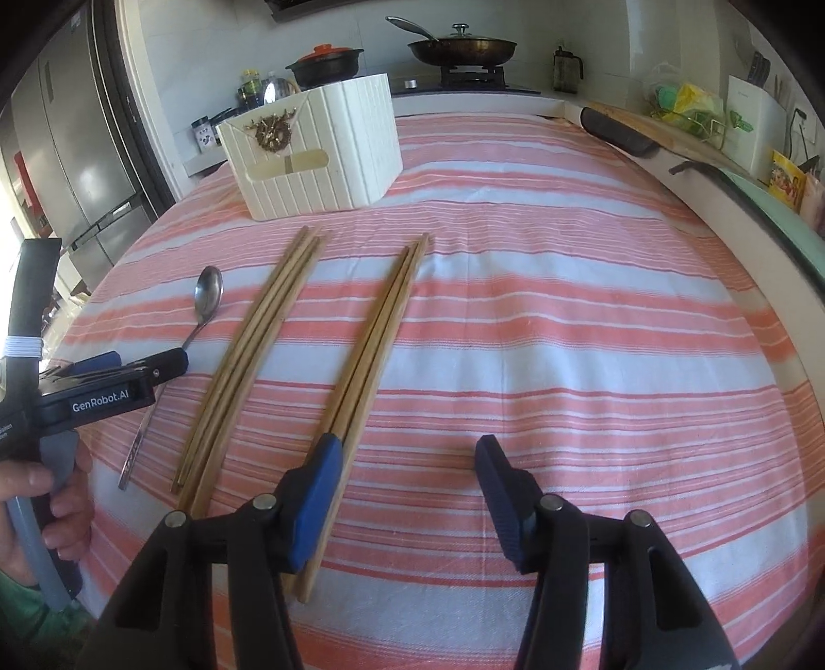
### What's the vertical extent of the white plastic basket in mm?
Approximately 113 millimeters.

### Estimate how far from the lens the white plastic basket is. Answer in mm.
Approximately 226 millimeters.

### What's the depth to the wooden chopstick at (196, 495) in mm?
Approximately 119 millimeters.

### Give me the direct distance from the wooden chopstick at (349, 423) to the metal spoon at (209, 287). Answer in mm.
Approximately 162 millimeters.

